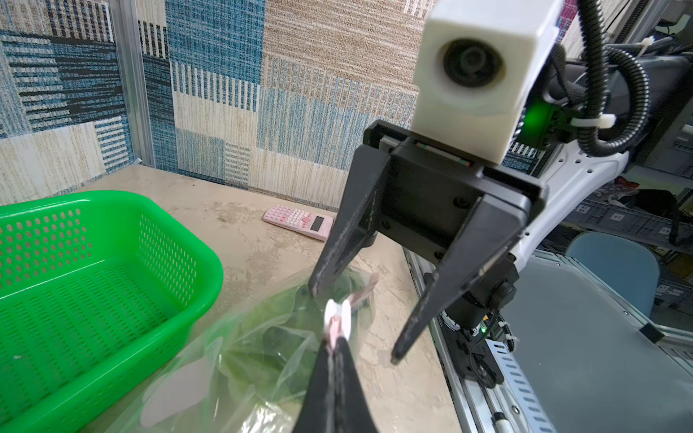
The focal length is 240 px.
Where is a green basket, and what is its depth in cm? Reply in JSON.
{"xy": [112, 280], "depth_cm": 33.8}
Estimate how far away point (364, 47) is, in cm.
52.1
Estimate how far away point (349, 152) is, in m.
0.62
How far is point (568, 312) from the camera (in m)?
0.53
